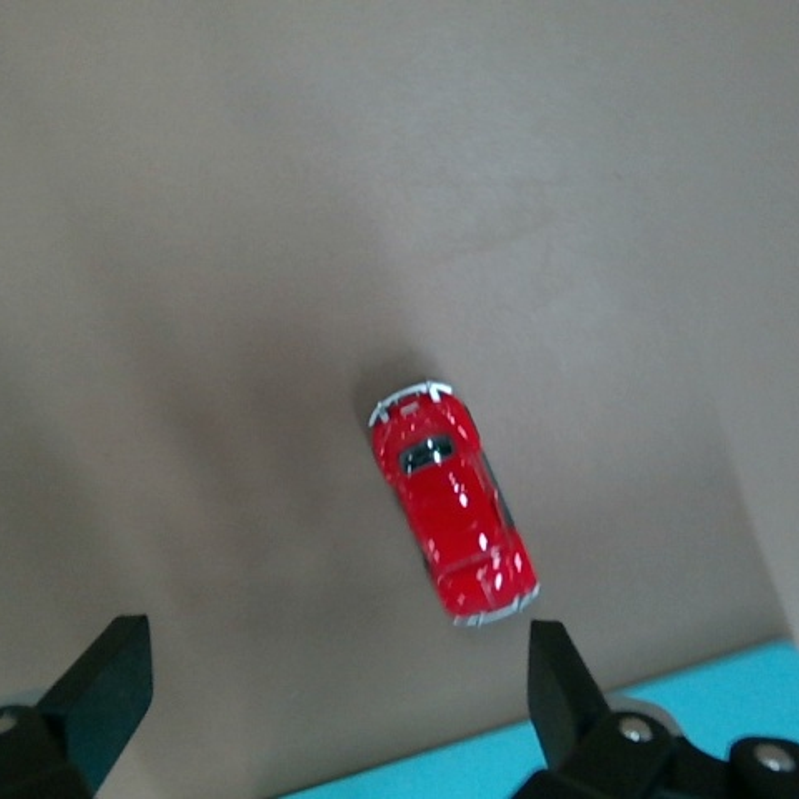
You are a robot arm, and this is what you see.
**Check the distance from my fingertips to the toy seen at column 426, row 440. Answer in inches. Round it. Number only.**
4

